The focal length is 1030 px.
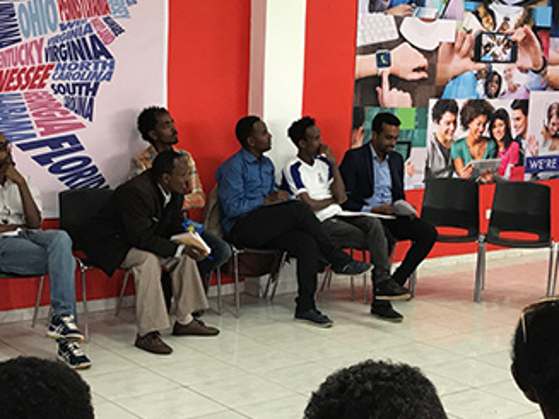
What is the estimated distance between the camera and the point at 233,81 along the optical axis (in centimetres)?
672

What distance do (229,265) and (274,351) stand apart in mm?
1336

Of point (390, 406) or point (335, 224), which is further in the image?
point (335, 224)

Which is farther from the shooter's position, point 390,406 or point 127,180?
point 127,180

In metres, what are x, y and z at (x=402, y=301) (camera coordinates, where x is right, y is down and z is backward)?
(0.82, 0.62, -6.80)

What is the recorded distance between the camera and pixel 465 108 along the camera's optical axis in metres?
7.92

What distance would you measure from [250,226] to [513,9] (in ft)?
10.8

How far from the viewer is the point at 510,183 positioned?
7.18m

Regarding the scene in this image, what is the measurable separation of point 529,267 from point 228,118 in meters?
2.94

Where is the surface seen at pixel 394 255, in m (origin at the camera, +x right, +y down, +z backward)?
(0.85, 0.34, -7.56)

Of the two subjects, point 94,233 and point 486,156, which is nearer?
point 94,233

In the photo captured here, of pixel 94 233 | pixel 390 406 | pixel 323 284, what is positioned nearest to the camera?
pixel 390 406

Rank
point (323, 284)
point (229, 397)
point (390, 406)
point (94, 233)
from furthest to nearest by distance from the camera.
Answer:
point (323, 284) > point (94, 233) > point (229, 397) > point (390, 406)

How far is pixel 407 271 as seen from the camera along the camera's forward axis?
22.4 feet

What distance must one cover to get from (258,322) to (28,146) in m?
1.68

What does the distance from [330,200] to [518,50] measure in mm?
2522

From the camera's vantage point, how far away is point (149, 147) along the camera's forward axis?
6255 millimetres

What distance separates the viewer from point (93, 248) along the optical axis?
18.4 feet

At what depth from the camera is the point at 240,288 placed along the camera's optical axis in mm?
6914

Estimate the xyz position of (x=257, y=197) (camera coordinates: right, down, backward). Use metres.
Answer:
(-0.14, -0.07, -6.39)

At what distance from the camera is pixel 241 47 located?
22.1 ft

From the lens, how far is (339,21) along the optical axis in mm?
7137

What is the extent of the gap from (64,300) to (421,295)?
270cm
